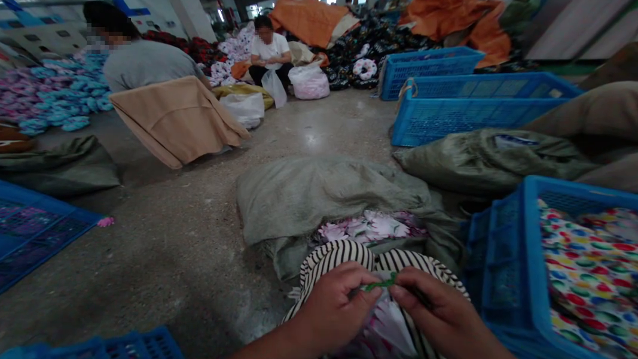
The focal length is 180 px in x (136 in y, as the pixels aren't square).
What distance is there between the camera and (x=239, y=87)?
166.4 cm

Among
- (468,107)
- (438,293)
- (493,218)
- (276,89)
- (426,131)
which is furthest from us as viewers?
(276,89)

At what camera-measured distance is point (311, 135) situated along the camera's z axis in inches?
60.23

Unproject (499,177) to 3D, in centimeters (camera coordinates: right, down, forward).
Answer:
(64.9, -1.0, 75.1)

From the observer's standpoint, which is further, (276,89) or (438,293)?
(276,89)

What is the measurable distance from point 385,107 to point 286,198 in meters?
1.711

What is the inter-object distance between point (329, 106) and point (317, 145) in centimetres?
88.6

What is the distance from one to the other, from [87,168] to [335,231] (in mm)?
1728

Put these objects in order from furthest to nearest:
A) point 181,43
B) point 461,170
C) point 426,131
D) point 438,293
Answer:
1. point 181,43
2. point 426,131
3. point 461,170
4. point 438,293

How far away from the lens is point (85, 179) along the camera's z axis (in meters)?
1.045

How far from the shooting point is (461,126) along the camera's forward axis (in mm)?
1147

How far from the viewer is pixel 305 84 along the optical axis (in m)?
1.909

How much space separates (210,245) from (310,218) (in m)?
0.542

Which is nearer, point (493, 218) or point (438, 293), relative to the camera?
point (438, 293)

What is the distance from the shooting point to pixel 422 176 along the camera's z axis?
0.962 metres

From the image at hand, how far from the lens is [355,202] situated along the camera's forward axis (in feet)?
2.507

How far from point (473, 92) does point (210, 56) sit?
12.377 ft

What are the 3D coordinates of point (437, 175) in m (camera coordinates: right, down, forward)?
(0.524, -0.026, 0.889)

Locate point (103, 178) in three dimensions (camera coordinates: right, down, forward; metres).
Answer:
(-1.451, -0.003, 1.060)

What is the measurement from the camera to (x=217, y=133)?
111.0 cm

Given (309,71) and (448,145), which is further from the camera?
(309,71)

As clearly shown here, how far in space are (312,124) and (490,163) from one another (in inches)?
51.25

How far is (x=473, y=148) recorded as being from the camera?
0.809 meters
